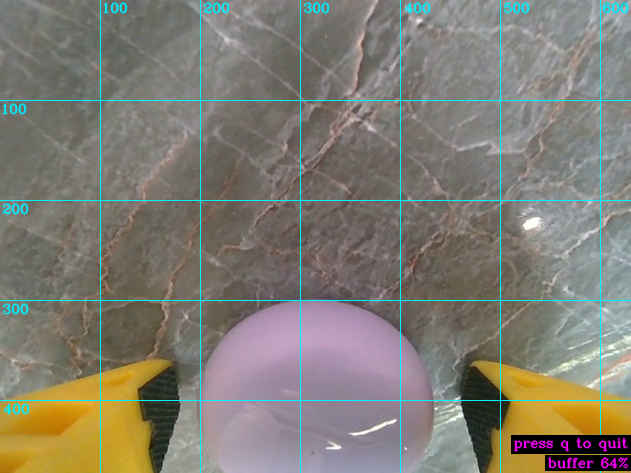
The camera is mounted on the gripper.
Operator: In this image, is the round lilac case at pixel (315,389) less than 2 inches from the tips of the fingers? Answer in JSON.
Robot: {"answer": true}
